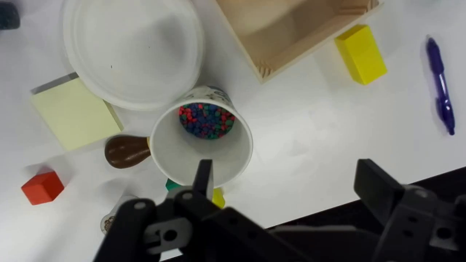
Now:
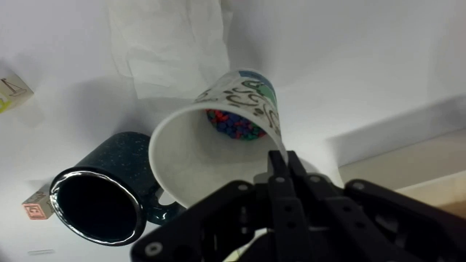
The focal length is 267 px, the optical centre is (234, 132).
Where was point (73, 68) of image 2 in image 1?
out of view
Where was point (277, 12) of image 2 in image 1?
out of view
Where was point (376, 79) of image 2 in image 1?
out of view
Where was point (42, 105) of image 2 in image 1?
out of view
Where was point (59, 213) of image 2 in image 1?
out of view
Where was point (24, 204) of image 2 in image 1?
out of view
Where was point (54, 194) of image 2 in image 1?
out of view
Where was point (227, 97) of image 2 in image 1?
moved
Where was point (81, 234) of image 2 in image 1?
out of view
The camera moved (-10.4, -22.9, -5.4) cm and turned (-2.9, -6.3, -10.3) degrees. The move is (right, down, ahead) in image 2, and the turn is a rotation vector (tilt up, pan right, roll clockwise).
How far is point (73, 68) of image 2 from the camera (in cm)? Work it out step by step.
In image 1: out of view, so can't triangulate
Depth by eye ≈ 30.3 cm
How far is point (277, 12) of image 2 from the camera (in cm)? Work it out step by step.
In image 1: out of view, so can't triangulate
Depth by eye ≈ 24.5 cm
